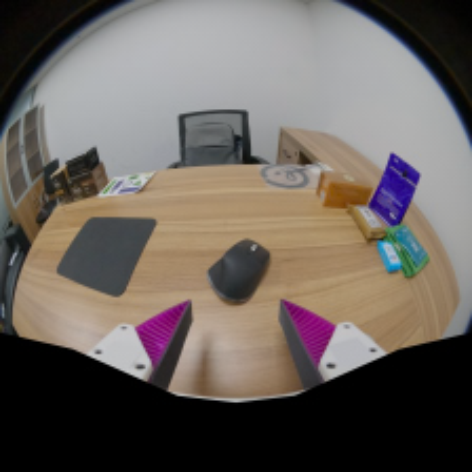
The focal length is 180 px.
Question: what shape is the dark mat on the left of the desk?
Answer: rectangular with rounded corners

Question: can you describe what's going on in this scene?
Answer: a gripper with pink ridged fingers is reaching over a wooden desk in an office. there's a black computer mouse in the middle, a dark pad to the left, and some colourful packages and a brown box to the right. a black office chair sits on the far side, in front of a plain white wall.

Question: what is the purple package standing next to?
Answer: it's next to some small packages and a brown box on the right side of the desk.

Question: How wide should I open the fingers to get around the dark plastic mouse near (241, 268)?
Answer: 70 millimeters.

